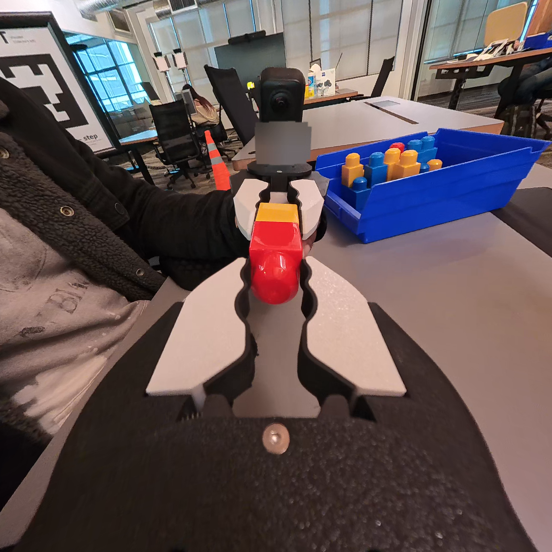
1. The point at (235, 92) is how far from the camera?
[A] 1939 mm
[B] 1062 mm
B
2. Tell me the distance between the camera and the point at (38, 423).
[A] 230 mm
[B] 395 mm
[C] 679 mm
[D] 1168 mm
A
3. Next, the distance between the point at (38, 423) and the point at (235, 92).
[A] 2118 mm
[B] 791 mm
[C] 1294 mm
C
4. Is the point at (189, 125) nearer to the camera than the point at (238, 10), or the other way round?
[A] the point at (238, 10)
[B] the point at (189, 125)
B
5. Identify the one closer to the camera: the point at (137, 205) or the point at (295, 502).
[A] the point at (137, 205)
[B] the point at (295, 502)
B
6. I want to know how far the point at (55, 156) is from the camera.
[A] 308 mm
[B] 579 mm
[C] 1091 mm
A
